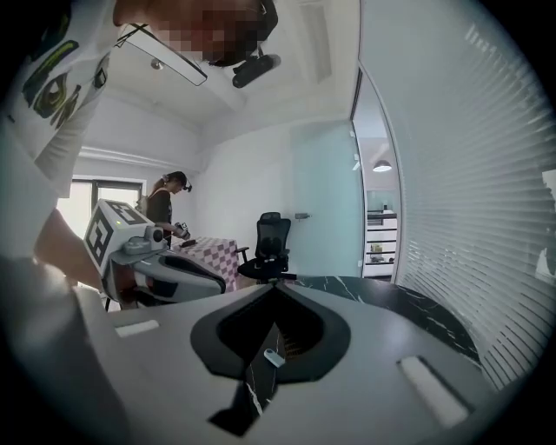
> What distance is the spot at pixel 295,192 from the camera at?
1.79 metres
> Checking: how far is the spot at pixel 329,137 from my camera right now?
1.55 metres
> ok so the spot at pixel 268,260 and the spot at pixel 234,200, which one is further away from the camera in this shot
the spot at pixel 234,200
